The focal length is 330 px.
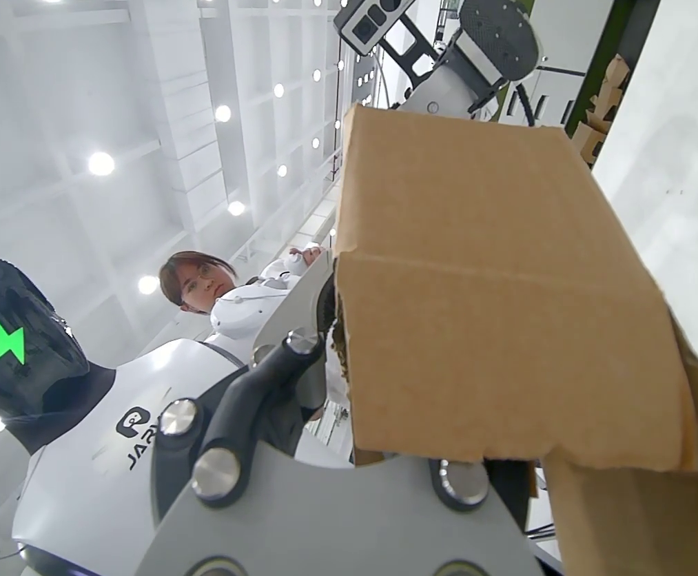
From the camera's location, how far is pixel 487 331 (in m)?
0.064

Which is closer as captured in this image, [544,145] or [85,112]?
[544,145]

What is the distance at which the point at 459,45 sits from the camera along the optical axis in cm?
19.1

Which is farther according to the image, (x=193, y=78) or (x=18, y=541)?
(x=193, y=78)

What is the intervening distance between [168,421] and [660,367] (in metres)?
0.103

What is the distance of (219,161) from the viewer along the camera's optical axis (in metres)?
4.492

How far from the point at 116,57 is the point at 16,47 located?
3.026 ft

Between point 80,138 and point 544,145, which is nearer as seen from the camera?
point 544,145

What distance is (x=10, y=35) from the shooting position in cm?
231.8

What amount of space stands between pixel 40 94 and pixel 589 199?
4.337 metres

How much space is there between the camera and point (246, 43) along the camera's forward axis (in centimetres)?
401.4

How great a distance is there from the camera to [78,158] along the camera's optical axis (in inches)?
126.77

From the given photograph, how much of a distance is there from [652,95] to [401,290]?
0.511 m

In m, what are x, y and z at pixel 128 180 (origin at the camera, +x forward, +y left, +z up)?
(3.707, 2.611, 1.250)

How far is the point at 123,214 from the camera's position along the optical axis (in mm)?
3767

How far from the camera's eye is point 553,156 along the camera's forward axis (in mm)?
94

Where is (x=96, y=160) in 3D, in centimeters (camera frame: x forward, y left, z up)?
(335.5, 274.6, 135.6)
